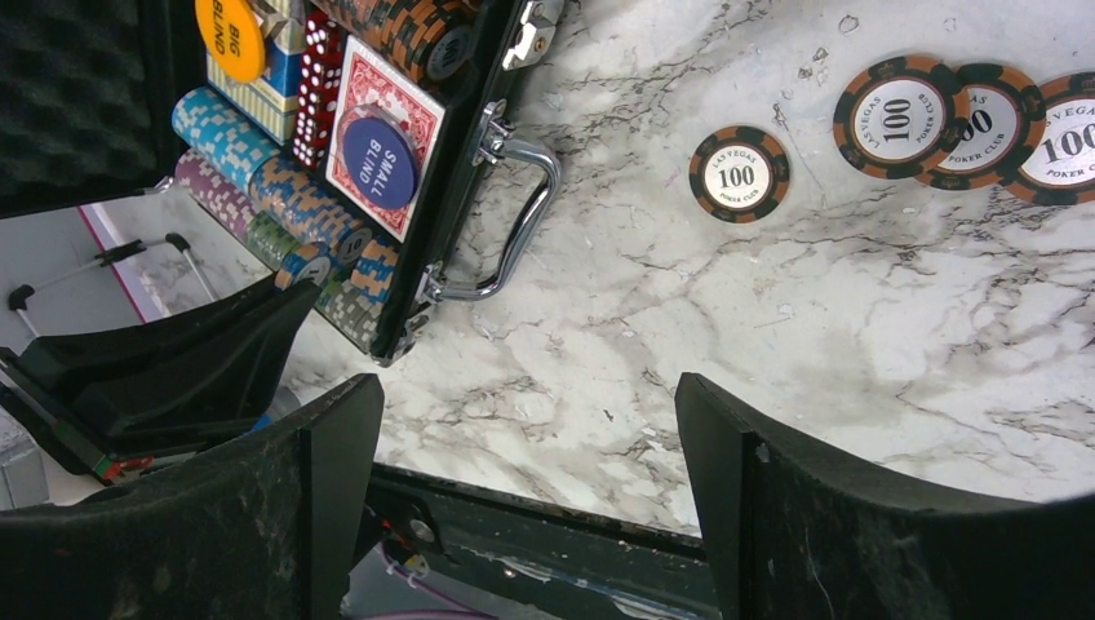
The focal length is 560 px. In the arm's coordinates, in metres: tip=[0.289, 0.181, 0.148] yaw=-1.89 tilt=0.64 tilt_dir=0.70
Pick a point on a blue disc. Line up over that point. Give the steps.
Blue disc: at (377, 155)
Spot straight below the gripper: (704, 216)
Error right in the image: about -0.156 m
Error up in the image: about 0.015 m
Image right, in the arm's axes = (cos(yaw), sin(yaw)) = (cos(-1.89), sin(-1.89)) = (-0.314, -0.949)
Image up, in the arm's axes = (-sin(yaw), cos(yaw)) = (0.949, -0.314)
Move = error right * image right + error up * image up = -0.156 * (-0.314, -0.949) + 0.015 * (0.949, -0.314) = (0.063, 0.143) m
Target = tip + move = (0.289, 0.181) + (0.063, 0.143) = (0.352, 0.324) m
Length of the move = sqrt(0.063^2 + 0.143^2) = 0.156 m
Lined up before moving (within 0.02 m)? 0.156 >= 0.02, so no
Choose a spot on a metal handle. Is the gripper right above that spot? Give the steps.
Metal handle: at (504, 145)
Spot straight below the gripper: (704, 216)
Error right in the image: about -0.083 m
Error up in the image: about 0.027 m
Image right, in the arm's axes = (cos(yaw), sin(yaw)) = (cos(-1.89), sin(-1.89)) = (-0.314, -0.949)
Image up, in the arm's axes = (-sin(yaw), cos(yaw)) = (0.949, -0.314)
Move = error right * image right + error up * image up = -0.083 * (-0.314, -0.949) + 0.027 * (0.949, -0.314) = (0.052, 0.070) m
Target = tip + move = (0.289, 0.181) + (0.052, 0.070) = (0.341, 0.251) m
Length of the move = sqrt(0.052^2 + 0.070^2) = 0.087 m
Lined up (within 0.02 m)? 0.087 >= 0.02, so no
